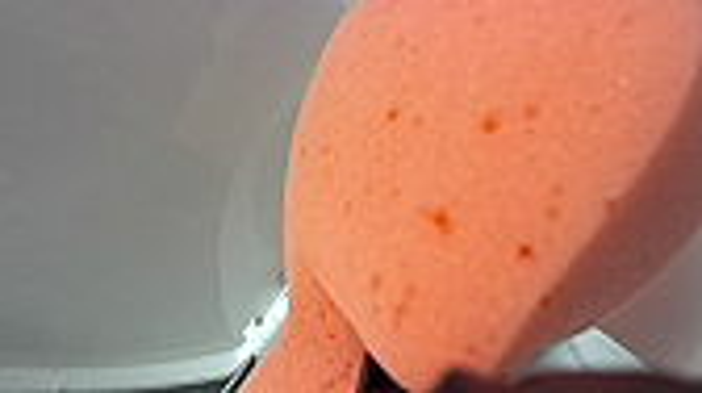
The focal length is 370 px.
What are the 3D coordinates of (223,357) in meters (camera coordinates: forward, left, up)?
(0.337, 0.109, -0.146)

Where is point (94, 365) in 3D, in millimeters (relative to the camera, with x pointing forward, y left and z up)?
(308, 210, -141)

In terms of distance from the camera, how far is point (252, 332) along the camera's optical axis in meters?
0.329

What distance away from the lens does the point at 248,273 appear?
32.3 cm

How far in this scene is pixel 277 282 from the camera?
0.332 meters

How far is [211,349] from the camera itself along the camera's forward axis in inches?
13.29

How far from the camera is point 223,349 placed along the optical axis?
1.116ft

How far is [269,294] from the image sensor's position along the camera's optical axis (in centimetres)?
32.9

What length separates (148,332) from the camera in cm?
31.2

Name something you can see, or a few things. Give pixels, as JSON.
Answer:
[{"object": "sponge", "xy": [470, 190]}]

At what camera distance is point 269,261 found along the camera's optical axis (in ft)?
1.062
